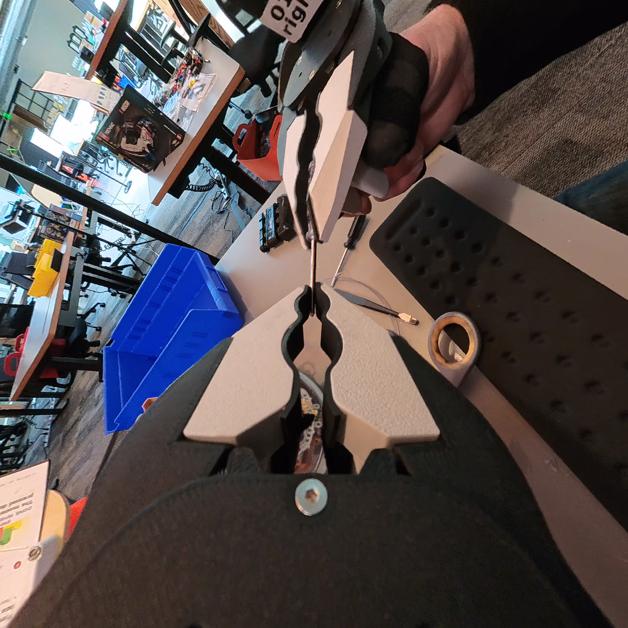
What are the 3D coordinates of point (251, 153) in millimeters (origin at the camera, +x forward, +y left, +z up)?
(1859, 444, 1130)

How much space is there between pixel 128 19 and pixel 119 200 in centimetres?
311.3

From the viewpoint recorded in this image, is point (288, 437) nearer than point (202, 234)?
Yes

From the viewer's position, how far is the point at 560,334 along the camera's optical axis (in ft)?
0.62

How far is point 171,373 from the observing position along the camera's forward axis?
1.413 ft

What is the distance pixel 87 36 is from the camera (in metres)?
3.76

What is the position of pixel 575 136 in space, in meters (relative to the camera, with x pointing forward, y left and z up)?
(0.882, -0.874, 0.595)

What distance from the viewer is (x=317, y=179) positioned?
13.8 centimetres

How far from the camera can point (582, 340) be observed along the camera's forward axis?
0.597ft

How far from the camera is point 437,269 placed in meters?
0.26

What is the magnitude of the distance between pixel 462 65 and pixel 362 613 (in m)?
0.28

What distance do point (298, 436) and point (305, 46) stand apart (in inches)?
12.36

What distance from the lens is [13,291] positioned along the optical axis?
387.5cm

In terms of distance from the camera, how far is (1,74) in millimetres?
4043

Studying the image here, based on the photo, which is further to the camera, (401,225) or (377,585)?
(401,225)

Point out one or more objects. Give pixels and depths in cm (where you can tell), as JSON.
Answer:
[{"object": "grey ring", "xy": [453, 343]}, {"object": "perforated black mat", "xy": [493, 288], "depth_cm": 22.4}, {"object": "blue bin", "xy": [170, 322], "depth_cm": 59.5}, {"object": "thin metal shaft", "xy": [313, 268], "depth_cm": 14.7}, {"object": "black-handled screwdriver", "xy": [349, 245], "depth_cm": 35.0}, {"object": "white table", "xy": [258, 271], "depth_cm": 47.3}]

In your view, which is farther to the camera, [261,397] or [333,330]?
[333,330]

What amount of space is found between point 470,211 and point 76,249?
9.875 feet
